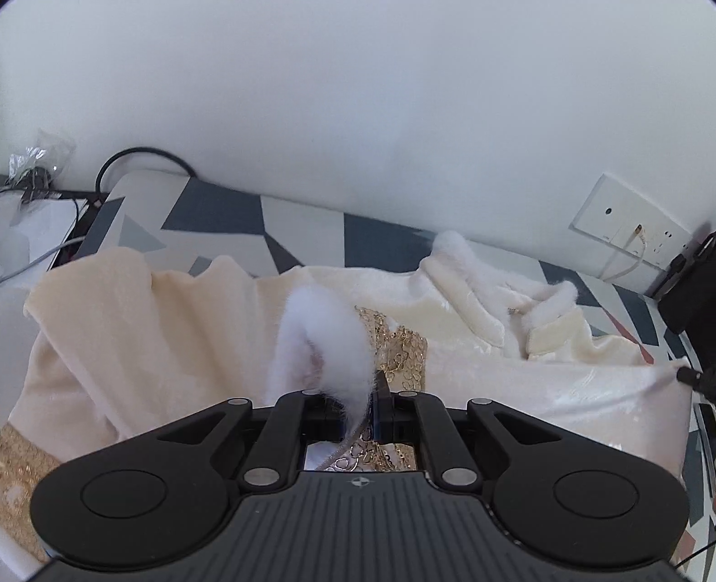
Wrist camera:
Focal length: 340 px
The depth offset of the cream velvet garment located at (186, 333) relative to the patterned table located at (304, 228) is -0.140m.
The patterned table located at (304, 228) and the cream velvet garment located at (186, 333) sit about 0.177m from each other.
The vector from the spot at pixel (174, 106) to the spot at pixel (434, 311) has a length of 0.335m.
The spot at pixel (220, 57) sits 0.252m from the camera.
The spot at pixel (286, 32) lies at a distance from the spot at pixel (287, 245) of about 0.211m.
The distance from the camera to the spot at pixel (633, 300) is 0.448m.
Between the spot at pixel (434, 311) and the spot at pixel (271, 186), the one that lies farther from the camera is the spot at pixel (271, 186).
